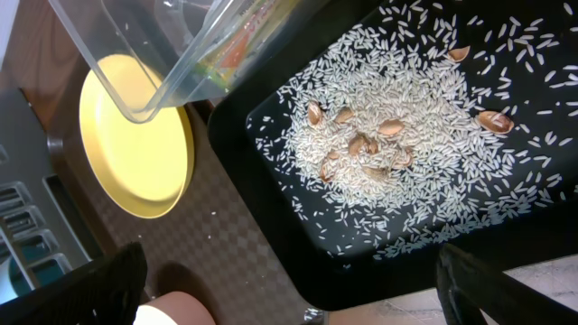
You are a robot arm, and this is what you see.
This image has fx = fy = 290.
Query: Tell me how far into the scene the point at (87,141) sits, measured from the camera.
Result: ~37.3cm.
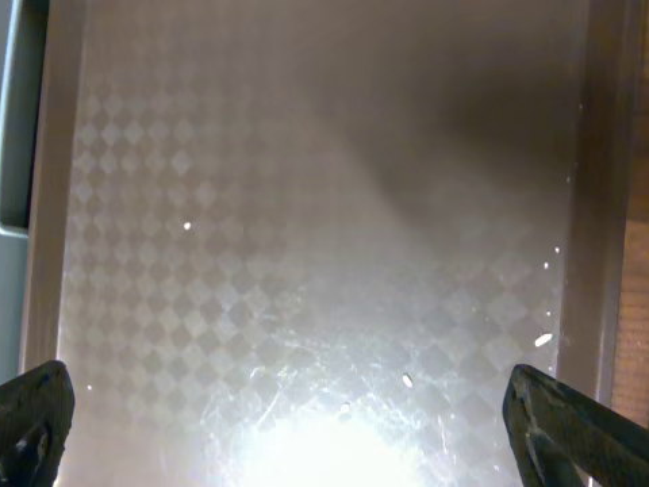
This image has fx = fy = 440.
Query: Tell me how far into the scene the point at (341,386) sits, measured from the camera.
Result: ~21.1cm.
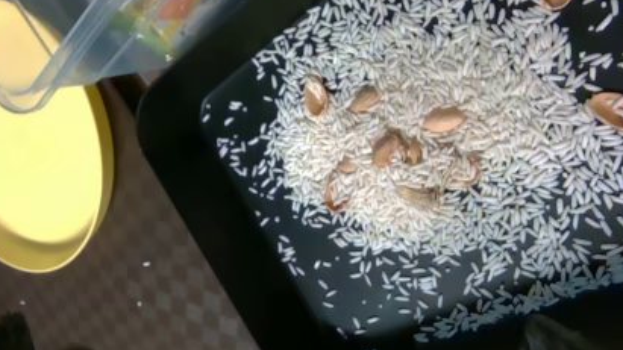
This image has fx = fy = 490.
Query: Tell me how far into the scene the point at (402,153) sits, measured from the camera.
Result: ~22.4cm.
